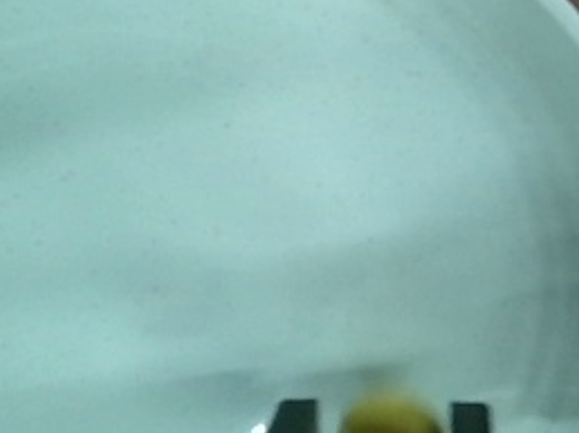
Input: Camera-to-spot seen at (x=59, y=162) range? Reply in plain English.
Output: In camera coordinates, the spot seen at (x=59, y=162) has a depth of 15.9 cm.
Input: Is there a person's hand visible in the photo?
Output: No, there is no hand visible in the photo.
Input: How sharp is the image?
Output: Blurry and low in detail.
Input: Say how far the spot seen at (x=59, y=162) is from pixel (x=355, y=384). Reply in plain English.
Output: The spot seen at (x=59, y=162) and pixel (x=355, y=384) sit about 7.2 cm from each other.
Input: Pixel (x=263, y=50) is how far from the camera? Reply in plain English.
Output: The distance between the camera and pixel (x=263, y=50) comes out to 14.7 cm.
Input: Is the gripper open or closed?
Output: The gripper looks open, with its two dark fingertips apart at the bottom of the photo.
